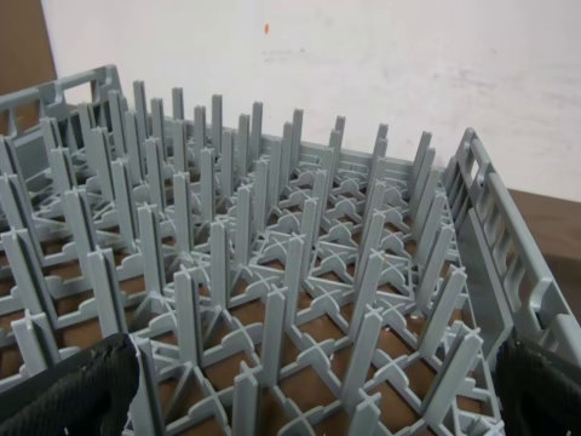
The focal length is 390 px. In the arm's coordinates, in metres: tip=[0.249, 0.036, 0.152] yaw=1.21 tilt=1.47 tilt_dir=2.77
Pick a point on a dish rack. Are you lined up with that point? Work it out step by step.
Dish rack: at (263, 276)
Spot straight below the gripper: below the image
Gap right in the image ≈ -0.024 m
Gap up in the image ≈ 0.198 m
Image right, in the arm's axes = (cos(yaw), sin(yaw)) = (cos(1.21), sin(1.21)) = (0.353, 0.936)
Image up, in the arm's axes = (-sin(yaw), cos(yaw)) = (-0.936, 0.353)
Move = gap right · image right + gap up · image up = -0.024 · (0.353, 0.936) + 0.198 · (-0.936, 0.353) = (-0.194, 0.047) m
New position = tip + move = (0.249, 0.036) + (-0.194, 0.047) = (0.055, 0.083) m
Distance to move = √((-0.194)² + 0.047²) = 0.200 m
Lined up (within 0.02 m)? 0.200 ≥ 0.02, so no
